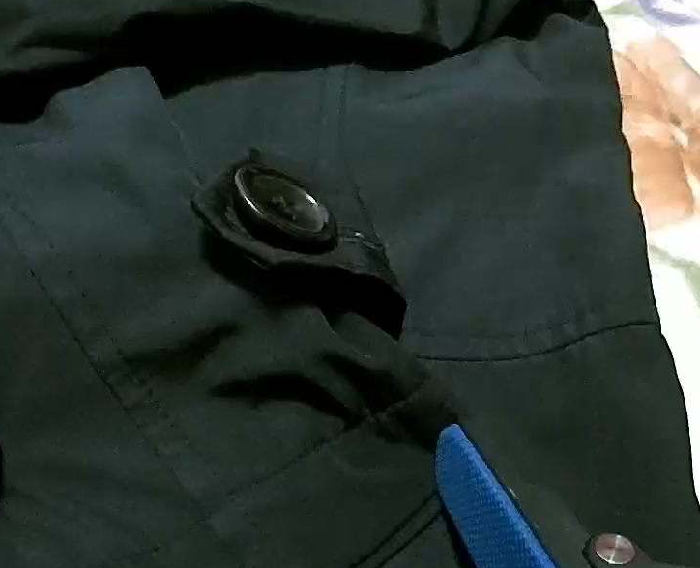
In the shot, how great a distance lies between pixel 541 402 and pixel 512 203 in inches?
2.45

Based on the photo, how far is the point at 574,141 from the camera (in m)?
0.20

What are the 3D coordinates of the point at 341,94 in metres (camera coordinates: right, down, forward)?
(-0.002, -0.063, 0.200)

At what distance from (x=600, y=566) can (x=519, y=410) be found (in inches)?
2.68

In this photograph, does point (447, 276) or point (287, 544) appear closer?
point (287, 544)

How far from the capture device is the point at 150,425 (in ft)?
0.39

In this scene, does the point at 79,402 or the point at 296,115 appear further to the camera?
the point at 296,115

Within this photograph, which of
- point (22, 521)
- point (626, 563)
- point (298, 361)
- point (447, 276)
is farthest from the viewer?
point (447, 276)

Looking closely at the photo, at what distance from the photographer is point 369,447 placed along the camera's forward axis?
0.13 m

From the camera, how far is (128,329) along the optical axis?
4.93 inches

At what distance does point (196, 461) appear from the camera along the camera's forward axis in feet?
0.39

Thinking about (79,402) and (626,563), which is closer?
(626,563)

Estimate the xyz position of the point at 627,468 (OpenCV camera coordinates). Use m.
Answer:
(0.068, 0.044, 0.133)

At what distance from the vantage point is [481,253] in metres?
0.17

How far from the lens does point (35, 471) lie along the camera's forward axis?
10.8 centimetres

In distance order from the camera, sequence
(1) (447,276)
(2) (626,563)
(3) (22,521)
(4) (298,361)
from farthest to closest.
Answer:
(1) (447,276)
(4) (298,361)
(3) (22,521)
(2) (626,563)

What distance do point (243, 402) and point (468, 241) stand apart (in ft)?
0.26

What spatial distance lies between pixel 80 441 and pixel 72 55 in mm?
125

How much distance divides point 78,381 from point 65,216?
0.04m

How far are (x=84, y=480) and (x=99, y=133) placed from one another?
9.6 centimetres

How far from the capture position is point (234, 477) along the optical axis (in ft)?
0.38

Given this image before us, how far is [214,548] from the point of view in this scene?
0.349ft

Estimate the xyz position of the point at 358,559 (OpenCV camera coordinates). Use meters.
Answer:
(0.003, 0.052, 0.110)
